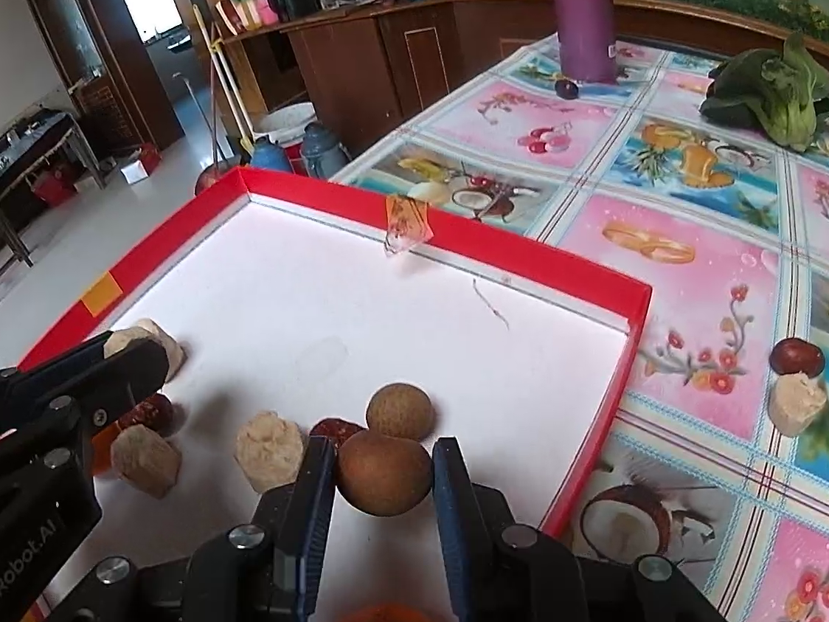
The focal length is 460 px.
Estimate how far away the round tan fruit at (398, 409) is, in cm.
16.0
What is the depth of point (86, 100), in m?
3.12
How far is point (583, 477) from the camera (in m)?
0.12
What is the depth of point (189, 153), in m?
2.80
